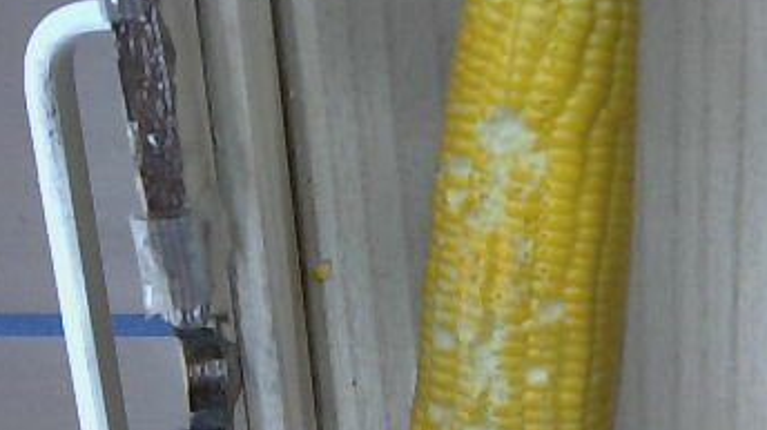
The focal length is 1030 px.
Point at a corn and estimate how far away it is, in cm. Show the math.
Pixel: (531, 208)
Edges: (439, 168), (632, 188)
Size in pixels = sqrt((632 - 439)^2 + (188 - 168)^2) = 194 px
True size ≈ 4.6 cm
Depth = focal length * true size / size in pixels = 1030 * 4.6 / 194 = 24.4 cm
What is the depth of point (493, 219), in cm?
23.7
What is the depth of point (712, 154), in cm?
28.1
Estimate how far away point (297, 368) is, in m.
0.276
